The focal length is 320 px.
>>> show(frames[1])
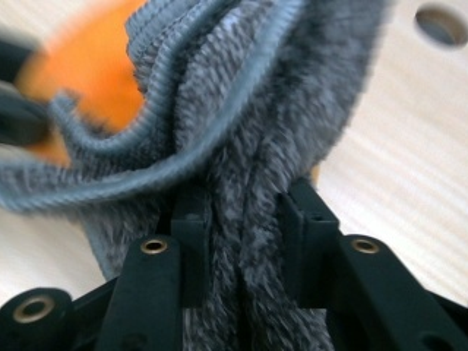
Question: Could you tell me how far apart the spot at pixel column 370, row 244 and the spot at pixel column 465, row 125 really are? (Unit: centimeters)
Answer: About 23.4 cm, straight-line.

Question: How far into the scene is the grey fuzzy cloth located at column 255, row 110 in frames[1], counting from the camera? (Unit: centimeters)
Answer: 9.0 cm from the camera.

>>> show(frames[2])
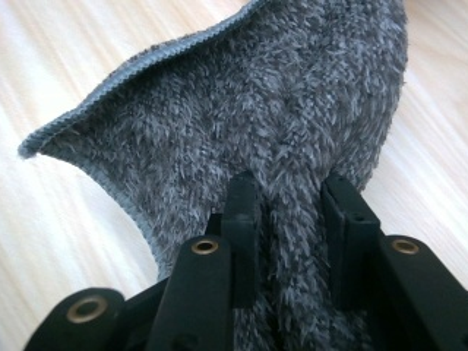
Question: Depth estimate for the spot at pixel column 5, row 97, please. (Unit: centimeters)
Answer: 16.9 cm or so.

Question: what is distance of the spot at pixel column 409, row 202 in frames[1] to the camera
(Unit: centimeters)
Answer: It's about 21.7 cm away.

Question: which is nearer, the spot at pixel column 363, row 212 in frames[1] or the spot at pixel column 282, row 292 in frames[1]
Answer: The spot at pixel column 282, row 292 in frames[1], I think.

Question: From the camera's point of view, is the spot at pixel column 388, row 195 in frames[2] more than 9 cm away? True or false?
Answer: true

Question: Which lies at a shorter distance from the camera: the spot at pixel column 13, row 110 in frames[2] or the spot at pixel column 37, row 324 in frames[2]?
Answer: The spot at pixel column 37, row 324 in frames[2] is the nearer one.

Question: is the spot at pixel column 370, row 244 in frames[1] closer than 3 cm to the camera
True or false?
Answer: false

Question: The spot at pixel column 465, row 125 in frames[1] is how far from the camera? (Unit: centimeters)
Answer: Its depth is about 25.1 cm.

